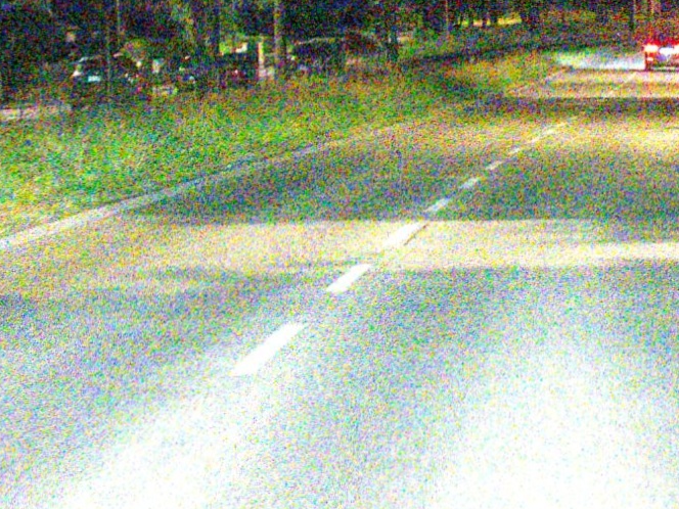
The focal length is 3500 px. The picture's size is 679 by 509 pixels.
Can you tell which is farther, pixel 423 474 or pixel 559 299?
pixel 559 299

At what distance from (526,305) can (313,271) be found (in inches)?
128

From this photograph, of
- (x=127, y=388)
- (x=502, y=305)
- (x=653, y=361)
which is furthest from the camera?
(x=502, y=305)

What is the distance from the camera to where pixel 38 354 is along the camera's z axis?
17778 millimetres

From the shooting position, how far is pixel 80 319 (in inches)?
781

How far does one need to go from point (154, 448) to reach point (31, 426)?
3.84ft

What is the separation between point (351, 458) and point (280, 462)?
0.33m

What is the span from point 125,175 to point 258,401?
21214 millimetres

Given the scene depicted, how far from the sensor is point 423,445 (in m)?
13.5

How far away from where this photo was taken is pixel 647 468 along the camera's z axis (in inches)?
501

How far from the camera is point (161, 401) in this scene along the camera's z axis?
50.3 ft

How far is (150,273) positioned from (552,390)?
844 centimetres

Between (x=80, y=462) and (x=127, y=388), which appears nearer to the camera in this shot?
(x=80, y=462)

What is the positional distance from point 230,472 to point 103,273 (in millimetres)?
11206

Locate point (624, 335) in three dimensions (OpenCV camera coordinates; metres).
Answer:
(1.49, 0.42, 18.41)

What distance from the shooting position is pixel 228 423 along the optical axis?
14.2 meters

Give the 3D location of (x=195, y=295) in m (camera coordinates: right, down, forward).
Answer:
(-0.88, 0.25, 21.69)

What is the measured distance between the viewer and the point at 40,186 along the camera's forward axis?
32517 mm

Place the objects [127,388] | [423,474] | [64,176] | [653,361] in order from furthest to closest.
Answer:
[64,176]
[653,361]
[127,388]
[423,474]

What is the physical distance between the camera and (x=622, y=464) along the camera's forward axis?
1289cm

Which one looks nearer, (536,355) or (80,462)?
(80,462)

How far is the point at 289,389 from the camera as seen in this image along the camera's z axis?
15.8 m

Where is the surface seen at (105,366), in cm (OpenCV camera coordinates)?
(-113, 54, 1708)
